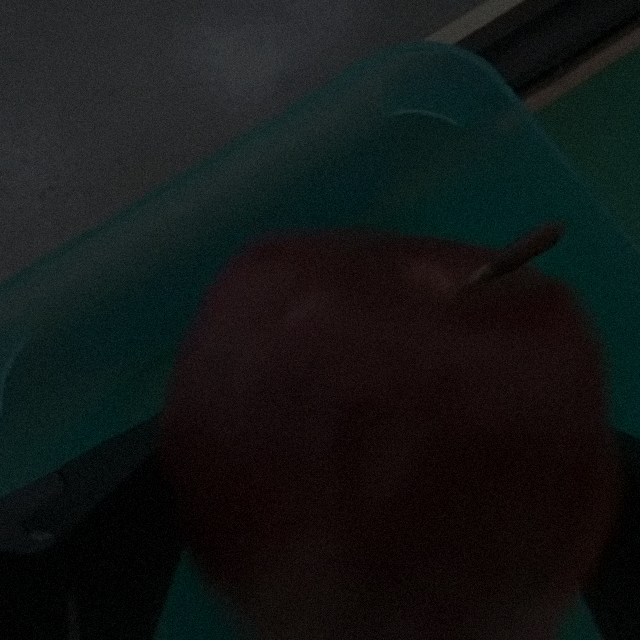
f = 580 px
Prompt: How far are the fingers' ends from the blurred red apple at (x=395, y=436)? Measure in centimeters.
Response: 3.7 centimetres

